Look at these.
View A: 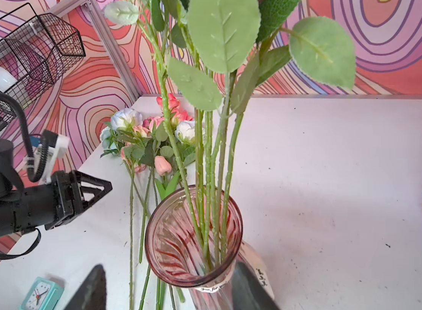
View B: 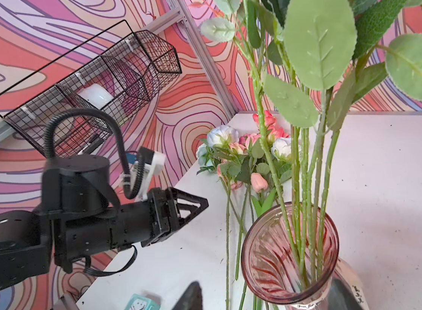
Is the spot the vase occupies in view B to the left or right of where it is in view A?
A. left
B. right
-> B. right
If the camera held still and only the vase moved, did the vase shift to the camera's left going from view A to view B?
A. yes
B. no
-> B. no
